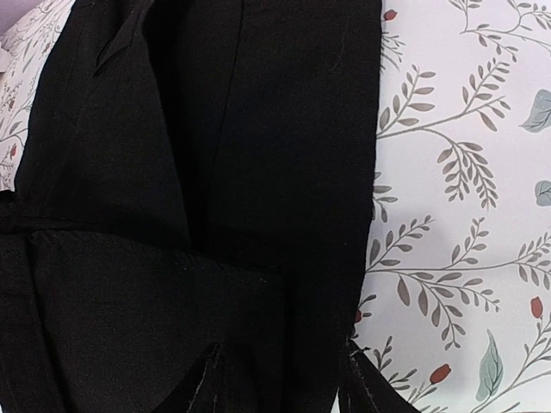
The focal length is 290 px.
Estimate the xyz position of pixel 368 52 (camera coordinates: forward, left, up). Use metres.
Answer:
(0.110, -0.039, 0.065)

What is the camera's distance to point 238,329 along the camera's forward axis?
0.101 m

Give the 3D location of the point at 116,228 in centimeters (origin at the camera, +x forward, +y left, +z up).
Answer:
(11.2, 6.8, -1.0)

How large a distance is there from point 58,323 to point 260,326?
97mm

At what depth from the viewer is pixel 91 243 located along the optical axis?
107mm

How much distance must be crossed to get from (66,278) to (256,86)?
0.117 metres

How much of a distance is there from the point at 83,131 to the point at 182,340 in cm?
11.0

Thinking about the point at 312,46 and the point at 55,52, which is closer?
the point at 312,46

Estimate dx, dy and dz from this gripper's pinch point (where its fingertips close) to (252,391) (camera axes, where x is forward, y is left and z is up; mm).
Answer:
(6, 11, -21)

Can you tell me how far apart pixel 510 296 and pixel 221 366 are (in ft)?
0.377

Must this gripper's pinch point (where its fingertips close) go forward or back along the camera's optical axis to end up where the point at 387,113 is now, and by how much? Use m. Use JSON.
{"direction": "forward", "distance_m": 0.018}

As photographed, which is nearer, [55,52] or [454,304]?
[454,304]

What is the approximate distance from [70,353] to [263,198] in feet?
0.390

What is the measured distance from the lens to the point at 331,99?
0.108m

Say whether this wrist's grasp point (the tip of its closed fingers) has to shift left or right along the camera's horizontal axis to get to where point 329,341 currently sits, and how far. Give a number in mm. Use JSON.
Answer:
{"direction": "right", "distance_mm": 18}

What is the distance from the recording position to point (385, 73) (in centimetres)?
11.4

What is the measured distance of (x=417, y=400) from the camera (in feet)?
0.304

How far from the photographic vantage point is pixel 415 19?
4.43 inches

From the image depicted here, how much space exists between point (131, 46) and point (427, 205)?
0.459 feet

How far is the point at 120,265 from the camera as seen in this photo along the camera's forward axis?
105 millimetres

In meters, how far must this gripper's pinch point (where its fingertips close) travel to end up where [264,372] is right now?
0.014

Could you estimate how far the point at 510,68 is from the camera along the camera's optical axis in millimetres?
97

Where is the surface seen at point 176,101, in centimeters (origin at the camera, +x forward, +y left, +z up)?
(12.0, 4.4, 4.6)

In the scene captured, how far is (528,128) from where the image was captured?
0.093 meters

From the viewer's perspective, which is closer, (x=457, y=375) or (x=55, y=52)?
(x=457, y=375)
